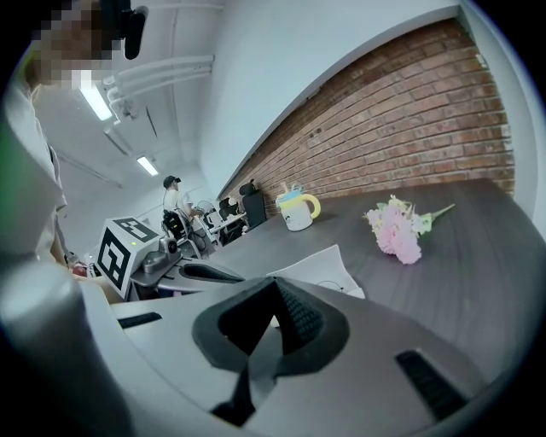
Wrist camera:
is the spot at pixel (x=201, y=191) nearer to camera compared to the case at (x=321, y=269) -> No.
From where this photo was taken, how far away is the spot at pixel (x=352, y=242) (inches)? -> 12.2 in.
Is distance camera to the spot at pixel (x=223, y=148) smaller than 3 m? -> Yes.
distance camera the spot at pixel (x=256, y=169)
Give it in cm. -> 159.0 cm.
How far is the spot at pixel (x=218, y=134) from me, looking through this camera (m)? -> 1.671 m.
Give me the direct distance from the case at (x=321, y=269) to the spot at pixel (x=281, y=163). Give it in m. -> 1.136 m.
